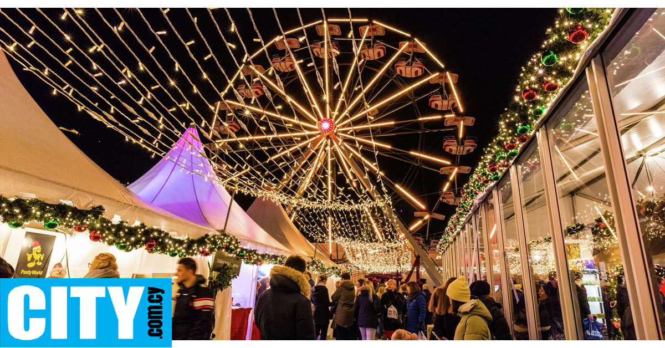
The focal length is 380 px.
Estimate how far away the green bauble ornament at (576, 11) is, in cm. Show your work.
Endpoints: (566, 9), (585, 9)
Physical span ≈ 12.4 cm
Span in the image = 585 - 566 = 19 px
Depth = focal length · physical span / span in the image = 380 · 12.4 / 19 = 248.0 cm
